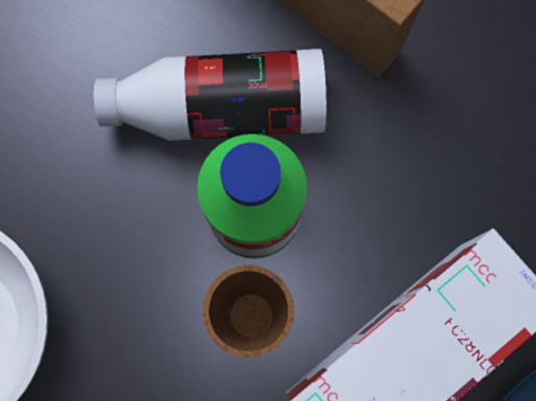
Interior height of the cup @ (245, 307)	7 cm
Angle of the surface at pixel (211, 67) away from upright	64 degrees
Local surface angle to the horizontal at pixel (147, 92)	26 degrees
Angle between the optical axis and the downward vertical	11 degrees
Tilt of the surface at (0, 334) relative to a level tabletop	0 degrees
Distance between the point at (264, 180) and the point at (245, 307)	13 cm
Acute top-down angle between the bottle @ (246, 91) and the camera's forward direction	87 degrees
